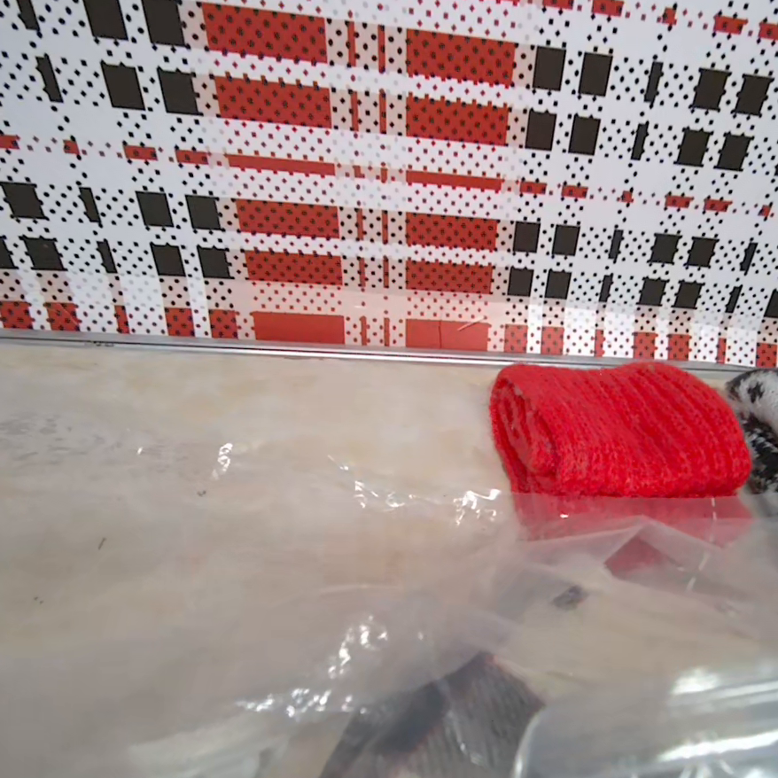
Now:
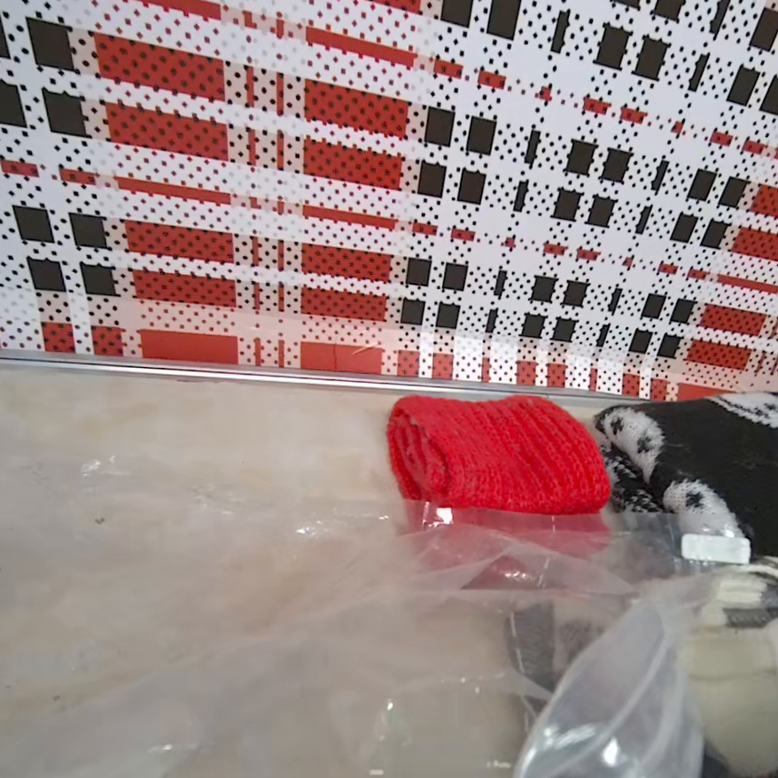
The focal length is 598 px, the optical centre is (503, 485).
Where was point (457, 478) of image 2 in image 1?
[566, 458]
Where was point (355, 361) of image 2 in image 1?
[461, 338]
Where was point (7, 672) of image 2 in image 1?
[104, 641]
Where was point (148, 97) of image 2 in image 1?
[254, 67]
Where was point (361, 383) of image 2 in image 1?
[466, 360]
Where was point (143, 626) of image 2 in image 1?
[236, 601]
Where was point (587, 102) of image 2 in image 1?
[718, 21]
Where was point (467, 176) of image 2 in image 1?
[579, 123]
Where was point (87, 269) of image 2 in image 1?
[203, 252]
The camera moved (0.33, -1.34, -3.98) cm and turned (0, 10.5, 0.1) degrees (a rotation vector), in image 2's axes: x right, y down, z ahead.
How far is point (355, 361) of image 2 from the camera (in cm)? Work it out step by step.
Same point in image 1: (461, 338)
Lens distortion: small, but non-square pixels can throw off triangulation
Estimated depth ≈ 51.6 cm
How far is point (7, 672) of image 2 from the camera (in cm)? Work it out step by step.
Same point in image 1: (104, 641)
Lens distortion: small, but non-square pixels can throw off triangulation
Estimated depth ≈ 24.9 cm
